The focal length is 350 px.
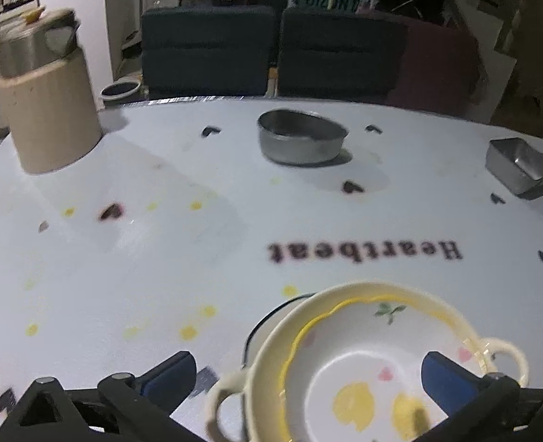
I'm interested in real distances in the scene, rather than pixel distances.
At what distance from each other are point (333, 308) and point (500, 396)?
147mm

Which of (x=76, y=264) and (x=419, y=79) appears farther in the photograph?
(x=419, y=79)

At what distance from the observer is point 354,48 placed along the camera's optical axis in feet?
2.970

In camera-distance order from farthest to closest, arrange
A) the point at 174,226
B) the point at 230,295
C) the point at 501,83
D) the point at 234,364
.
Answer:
the point at 501,83 → the point at 174,226 → the point at 230,295 → the point at 234,364

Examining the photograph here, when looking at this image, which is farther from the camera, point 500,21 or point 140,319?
point 500,21

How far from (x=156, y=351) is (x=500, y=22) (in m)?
2.493

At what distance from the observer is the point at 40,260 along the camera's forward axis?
1.071 ft

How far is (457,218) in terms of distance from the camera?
407mm

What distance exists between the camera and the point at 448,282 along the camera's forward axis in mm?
333

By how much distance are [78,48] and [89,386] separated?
42.0 centimetres

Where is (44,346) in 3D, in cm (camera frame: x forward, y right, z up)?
(25.8, -21.2, -10.3)

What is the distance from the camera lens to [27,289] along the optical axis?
29.9 centimetres

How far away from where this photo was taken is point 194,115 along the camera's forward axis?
54.3 cm

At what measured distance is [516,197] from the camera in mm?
462

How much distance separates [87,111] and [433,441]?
53.2 centimetres

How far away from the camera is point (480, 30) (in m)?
1.698

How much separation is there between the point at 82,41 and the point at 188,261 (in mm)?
1919

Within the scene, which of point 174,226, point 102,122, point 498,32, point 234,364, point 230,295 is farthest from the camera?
point 498,32

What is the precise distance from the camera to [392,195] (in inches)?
16.76

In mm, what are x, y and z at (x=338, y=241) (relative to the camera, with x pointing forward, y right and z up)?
(364, 70, -21)

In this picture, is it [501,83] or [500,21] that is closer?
[500,21]

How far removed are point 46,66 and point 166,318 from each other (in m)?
0.353

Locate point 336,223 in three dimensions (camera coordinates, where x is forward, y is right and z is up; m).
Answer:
(0.383, 0.071, -0.002)
